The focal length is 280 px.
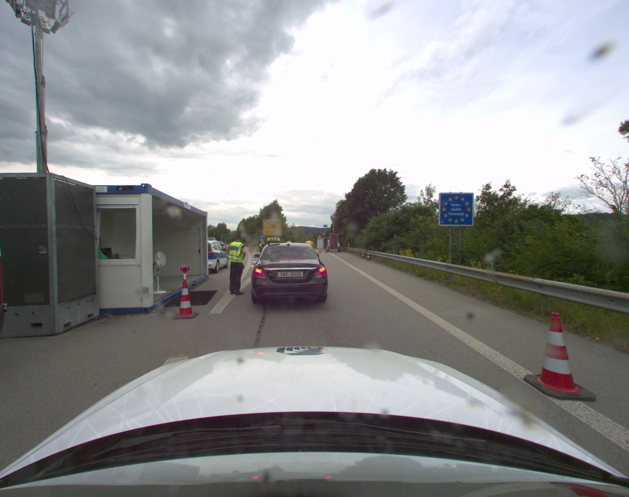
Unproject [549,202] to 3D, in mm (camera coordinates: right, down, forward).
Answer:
(10093, -1977, 12978)

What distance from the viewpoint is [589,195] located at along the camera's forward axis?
10384 millimetres

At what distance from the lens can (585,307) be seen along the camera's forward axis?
217 inches

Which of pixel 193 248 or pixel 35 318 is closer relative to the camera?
pixel 35 318

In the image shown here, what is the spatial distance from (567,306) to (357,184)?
37142 mm

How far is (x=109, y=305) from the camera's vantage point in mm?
5913

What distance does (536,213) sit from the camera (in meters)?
11.9

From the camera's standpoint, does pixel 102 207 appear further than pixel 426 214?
No

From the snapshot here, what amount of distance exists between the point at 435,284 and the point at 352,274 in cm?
367

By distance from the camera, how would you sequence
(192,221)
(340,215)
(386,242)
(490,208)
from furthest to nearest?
(340,215) > (386,242) > (490,208) > (192,221)

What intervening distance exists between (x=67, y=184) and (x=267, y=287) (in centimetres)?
420

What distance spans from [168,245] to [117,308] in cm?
617

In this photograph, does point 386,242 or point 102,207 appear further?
point 386,242

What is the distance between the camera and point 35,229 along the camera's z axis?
4.48 metres

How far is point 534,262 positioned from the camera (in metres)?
9.27

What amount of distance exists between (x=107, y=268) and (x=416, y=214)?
22361 mm

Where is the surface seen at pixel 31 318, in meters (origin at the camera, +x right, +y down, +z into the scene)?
(-4.72, 1.15, 4.48)

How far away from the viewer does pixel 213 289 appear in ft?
29.6

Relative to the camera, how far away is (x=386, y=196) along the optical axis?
40.9m

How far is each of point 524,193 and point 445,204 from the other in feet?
15.8

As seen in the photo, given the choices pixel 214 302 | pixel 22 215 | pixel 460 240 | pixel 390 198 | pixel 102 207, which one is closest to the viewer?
pixel 22 215

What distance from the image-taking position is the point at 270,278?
6.09 metres

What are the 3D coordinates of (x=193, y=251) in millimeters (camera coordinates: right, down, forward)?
(-5207, 104, 11839)
